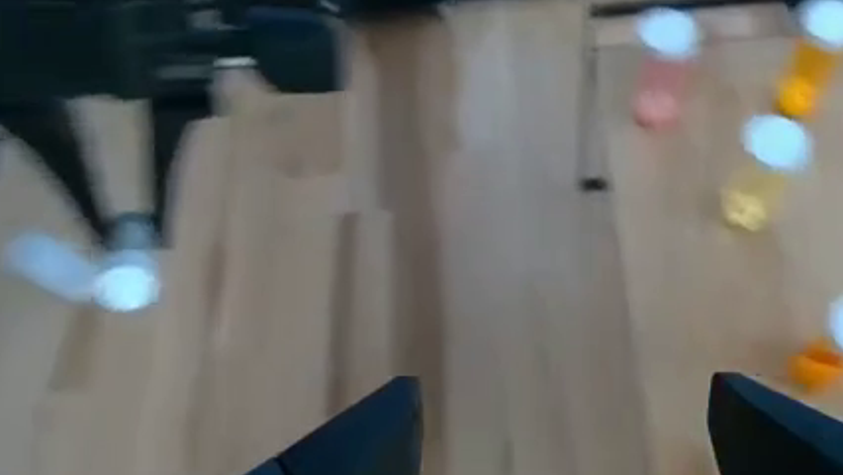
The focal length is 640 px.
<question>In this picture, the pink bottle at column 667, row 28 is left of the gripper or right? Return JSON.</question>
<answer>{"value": "right"}</answer>
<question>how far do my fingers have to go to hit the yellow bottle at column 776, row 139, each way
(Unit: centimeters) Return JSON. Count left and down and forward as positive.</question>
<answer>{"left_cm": -10.2, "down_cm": -2.0, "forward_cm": 18.6}</answer>
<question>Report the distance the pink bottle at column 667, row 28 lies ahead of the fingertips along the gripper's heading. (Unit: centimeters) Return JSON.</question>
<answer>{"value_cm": 23.4}</answer>
